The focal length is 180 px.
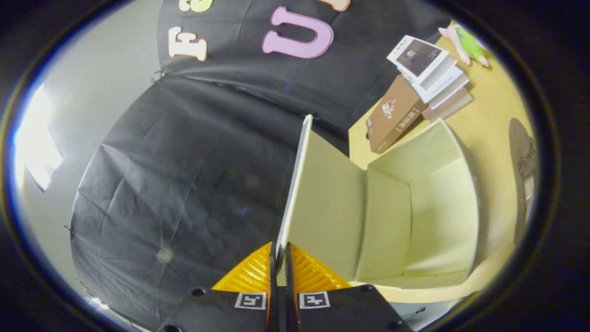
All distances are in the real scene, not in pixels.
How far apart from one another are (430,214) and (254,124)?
0.850 metres

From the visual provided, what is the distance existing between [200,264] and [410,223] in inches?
26.94

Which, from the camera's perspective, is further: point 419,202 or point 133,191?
point 133,191

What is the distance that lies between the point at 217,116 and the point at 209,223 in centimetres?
58.7

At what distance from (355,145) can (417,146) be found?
55.9 centimetres

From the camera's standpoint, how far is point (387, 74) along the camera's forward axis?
2.175 ft

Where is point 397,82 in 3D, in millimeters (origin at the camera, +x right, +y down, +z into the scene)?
(351, -329, 461)

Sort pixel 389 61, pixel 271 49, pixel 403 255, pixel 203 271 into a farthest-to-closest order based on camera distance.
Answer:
pixel 271 49
pixel 389 61
pixel 203 271
pixel 403 255

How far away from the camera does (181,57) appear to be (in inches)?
27.01

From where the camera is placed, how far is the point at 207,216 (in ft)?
1.928

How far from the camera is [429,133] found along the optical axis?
0.225 m

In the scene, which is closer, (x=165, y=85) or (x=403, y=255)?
(x=403, y=255)

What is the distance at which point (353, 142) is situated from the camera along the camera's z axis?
84.4cm

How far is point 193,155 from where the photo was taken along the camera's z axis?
66.8 cm

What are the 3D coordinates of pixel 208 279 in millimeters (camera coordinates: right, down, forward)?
(-310, 476, 461)

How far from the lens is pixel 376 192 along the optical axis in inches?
12.31

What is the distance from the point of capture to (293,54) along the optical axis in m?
0.683

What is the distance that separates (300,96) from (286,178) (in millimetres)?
515

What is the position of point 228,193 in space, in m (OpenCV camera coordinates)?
(-0.266, 0.124, 0.668)

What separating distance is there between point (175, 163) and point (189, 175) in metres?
0.093

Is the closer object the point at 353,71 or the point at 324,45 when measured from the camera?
the point at 324,45

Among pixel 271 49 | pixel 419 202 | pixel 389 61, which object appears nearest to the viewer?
pixel 419 202

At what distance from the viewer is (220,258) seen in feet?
1.732
